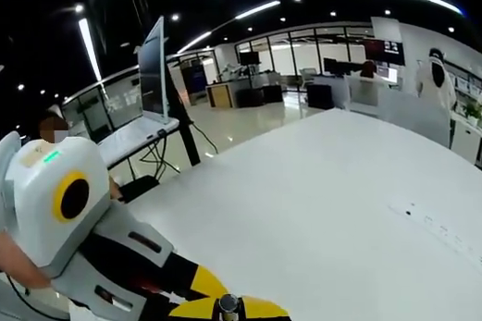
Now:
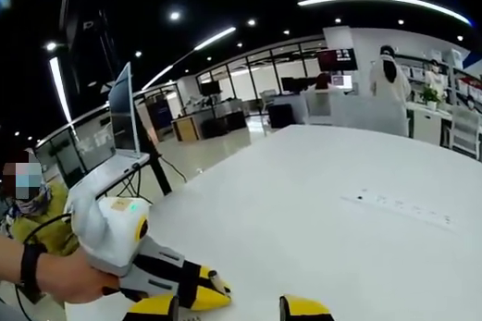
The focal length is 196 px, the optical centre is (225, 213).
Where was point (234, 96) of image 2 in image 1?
[273, 69]
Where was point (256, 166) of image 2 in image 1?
[296, 147]
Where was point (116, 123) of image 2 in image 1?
[145, 84]
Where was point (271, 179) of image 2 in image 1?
[312, 166]
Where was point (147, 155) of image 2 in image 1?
[176, 121]
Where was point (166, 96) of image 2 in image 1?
[203, 62]
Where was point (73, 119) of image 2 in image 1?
[103, 78]
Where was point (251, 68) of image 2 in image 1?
[292, 44]
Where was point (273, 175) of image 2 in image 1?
[314, 162]
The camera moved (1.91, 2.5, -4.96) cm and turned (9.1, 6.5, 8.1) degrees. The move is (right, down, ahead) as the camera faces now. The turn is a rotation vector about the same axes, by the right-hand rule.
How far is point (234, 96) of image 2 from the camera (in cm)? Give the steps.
In image 1: (273, 69)
Lens distortion: too large to triangulate
Depth by eye ≈ 496.6 cm
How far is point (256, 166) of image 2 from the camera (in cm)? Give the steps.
In image 1: (296, 147)
Lens distortion: too large to triangulate
Depth by eye ≈ 59.5 cm
